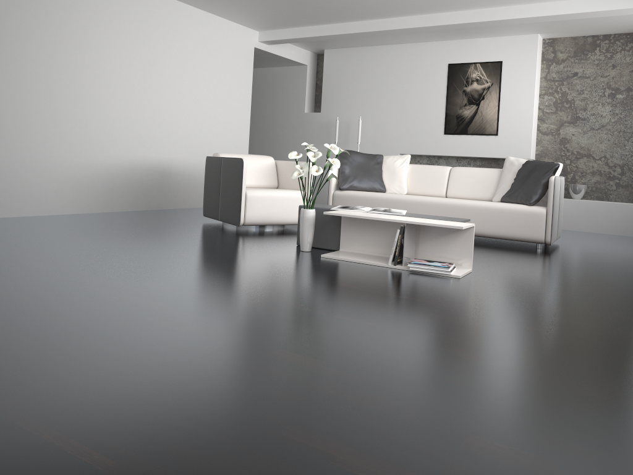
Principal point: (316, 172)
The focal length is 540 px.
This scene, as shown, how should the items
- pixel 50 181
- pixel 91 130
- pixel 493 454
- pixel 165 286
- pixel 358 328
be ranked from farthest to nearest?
1. pixel 91 130
2. pixel 50 181
3. pixel 165 286
4. pixel 358 328
5. pixel 493 454

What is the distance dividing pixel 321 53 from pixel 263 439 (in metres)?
8.28

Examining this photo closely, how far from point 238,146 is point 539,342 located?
5.92 metres

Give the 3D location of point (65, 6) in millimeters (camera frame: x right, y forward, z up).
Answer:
(-2446, 5299, 1612)

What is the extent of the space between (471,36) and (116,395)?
6947 millimetres

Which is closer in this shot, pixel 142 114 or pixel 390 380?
pixel 390 380

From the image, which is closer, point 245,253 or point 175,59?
point 245,253

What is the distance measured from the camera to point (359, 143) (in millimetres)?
8073

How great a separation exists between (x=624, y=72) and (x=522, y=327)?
5.70 m

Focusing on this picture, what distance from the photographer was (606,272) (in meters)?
3.83

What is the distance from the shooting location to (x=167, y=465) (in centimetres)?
113

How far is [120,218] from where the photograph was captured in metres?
5.39

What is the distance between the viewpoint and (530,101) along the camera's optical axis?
7111 millimetres

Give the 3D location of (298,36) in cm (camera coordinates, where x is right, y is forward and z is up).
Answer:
(-25, 747, 186)

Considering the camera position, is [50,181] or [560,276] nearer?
[560,276]

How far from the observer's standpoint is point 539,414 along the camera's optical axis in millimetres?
1476

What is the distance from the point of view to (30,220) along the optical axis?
4820 millimetres

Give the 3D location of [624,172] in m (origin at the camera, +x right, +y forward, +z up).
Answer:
(3.83, 6.77, 0.00)

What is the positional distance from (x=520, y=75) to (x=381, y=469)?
22.4 ft

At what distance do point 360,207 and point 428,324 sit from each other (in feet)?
6.32

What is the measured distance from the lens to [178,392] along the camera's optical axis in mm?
1481

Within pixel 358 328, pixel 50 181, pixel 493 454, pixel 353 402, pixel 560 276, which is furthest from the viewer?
pixel 50 181

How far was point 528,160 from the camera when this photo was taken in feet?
17.5
